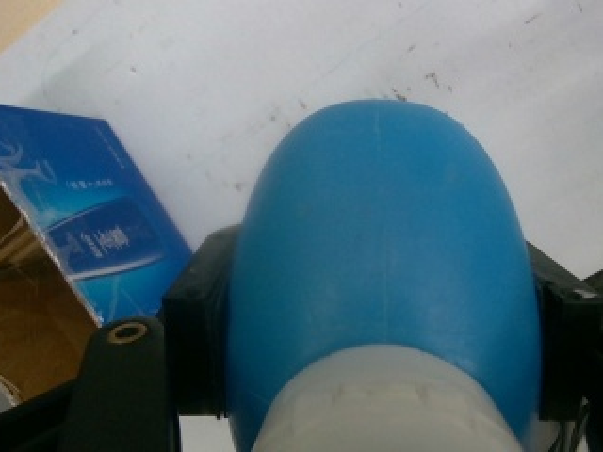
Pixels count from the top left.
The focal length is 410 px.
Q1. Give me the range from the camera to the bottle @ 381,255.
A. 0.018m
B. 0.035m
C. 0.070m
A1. C.

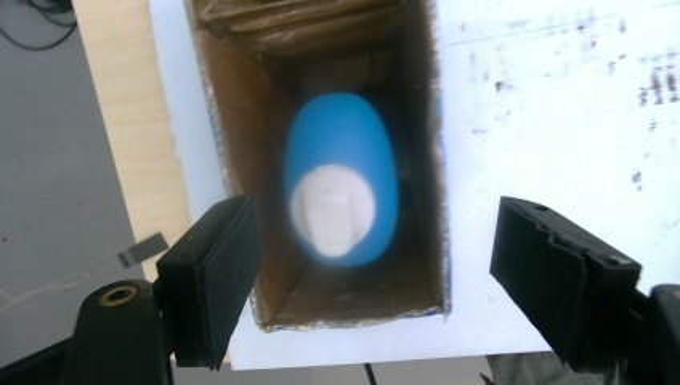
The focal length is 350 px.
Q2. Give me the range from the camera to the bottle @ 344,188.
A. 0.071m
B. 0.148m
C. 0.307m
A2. B.

